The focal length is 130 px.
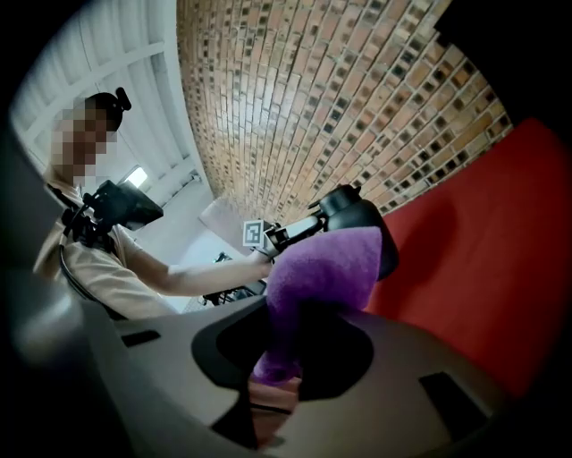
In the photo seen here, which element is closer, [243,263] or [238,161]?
[243,263]

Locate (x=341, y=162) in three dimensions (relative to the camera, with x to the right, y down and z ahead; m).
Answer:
(0.310, -0.347, 0.660)

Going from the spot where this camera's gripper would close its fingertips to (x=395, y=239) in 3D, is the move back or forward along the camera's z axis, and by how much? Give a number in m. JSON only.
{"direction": "forward", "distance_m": 0.258}

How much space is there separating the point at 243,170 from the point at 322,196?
780mm

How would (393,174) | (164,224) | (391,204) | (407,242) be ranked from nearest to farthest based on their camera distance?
(407,242)
(393,174)
(391,204)
(164,224)

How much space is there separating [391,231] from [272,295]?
497 millimetres

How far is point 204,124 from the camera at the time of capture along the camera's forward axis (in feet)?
3.086

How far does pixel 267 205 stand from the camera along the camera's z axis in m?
1.471

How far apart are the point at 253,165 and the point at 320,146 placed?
2.064 ft

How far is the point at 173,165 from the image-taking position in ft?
5.137

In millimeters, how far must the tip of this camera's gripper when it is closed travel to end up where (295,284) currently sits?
24

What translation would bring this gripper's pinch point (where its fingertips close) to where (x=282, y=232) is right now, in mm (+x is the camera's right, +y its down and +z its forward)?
(2, -39, 195)

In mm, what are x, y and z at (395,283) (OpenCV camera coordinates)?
(282, 146, 270)

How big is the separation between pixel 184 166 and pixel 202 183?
0.441m

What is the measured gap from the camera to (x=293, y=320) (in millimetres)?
90

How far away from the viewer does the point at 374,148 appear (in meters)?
0.503

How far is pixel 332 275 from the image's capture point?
9.4cm

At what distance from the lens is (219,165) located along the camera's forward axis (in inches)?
53.16

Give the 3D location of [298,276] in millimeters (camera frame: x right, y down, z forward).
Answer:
(10, 36, 92)

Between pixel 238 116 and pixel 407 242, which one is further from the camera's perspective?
pixel 238 116

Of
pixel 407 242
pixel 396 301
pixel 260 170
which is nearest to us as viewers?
pixel 396 301

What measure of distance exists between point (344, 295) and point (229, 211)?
263.1 centimetres

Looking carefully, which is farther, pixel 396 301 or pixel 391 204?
pixel 391 204

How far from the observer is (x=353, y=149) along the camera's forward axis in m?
0.571

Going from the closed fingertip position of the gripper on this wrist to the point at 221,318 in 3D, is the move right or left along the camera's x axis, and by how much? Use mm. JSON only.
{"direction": "left", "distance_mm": 27}

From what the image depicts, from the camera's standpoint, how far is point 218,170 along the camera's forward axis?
1.454 m

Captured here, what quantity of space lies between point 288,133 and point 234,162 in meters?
0.696
